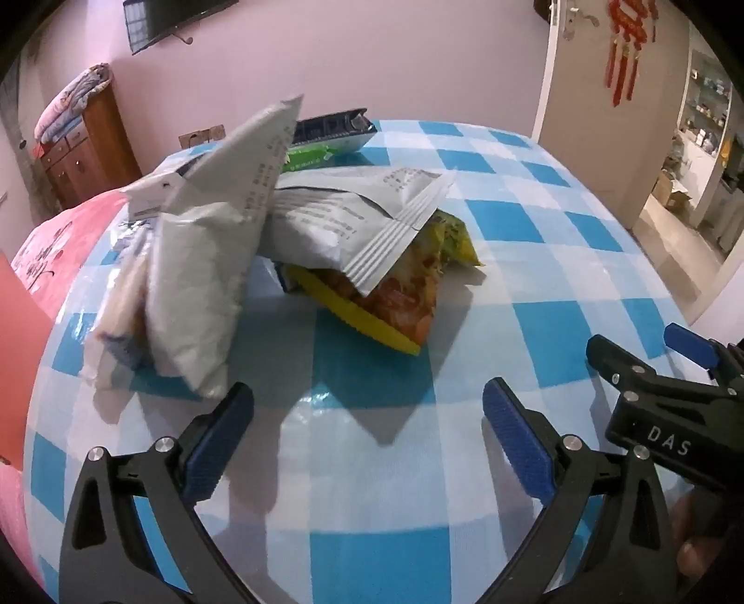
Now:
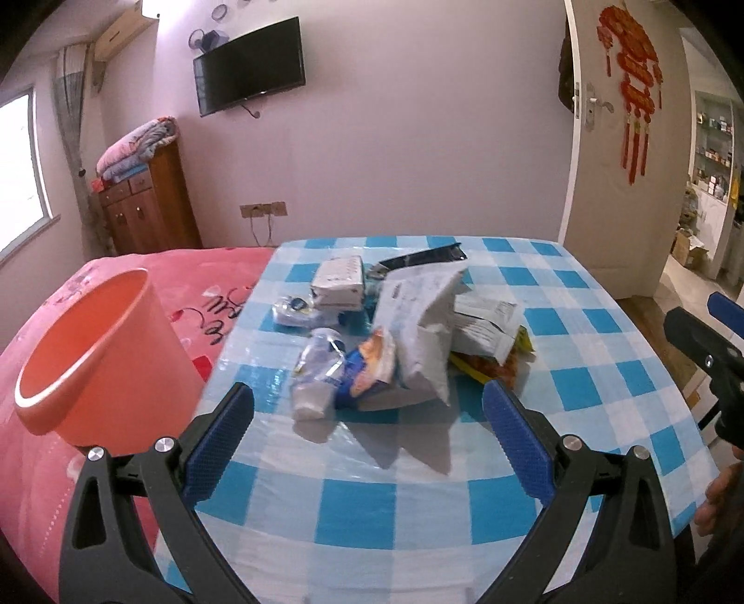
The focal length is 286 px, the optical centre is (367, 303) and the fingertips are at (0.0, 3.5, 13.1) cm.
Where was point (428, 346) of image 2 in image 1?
[171, 254]
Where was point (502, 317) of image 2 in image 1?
[397, 191]
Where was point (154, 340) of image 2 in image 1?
out of view
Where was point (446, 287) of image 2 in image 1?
[240, 134]
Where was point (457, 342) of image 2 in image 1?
[277, 241]
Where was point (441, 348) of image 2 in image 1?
[213, 255]
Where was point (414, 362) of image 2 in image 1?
[149, 294]
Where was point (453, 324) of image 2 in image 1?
[269, 204]
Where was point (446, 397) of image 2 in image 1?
[205, 370]
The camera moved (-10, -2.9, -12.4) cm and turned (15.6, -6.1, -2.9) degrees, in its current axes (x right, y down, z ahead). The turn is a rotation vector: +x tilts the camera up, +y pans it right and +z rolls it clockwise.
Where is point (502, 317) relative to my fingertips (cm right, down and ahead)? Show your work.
In image 1: (397, 191)
Lens distortion: too large to triangulate
Depth ~ 25.1 cm
Right of the camera ~ 12.9 cm
Down from the camera ~ 1.3 cm
From the fingertips = (right, down, depth) - fingertips = (12.9, 1.3, 25.1) - (0.0, 3.5, 13.1) = (12.9, -2.2, 12.0) cm
Between the fingers? no
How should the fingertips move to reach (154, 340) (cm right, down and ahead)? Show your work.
In image 1: out of view, so can't triangulate
Depth ~ 19.8 cm
Right of the camera ~ -18.7 cm
Down from the camera ~ 3.3 cm
From the fingertips = (right, down, depth) - fingertips = (-18.7, 3.3, 19.8) - (0.0, 3.5, 13.1) = (-18.7, -0.2, 6.7) cm
Between the fingers? no
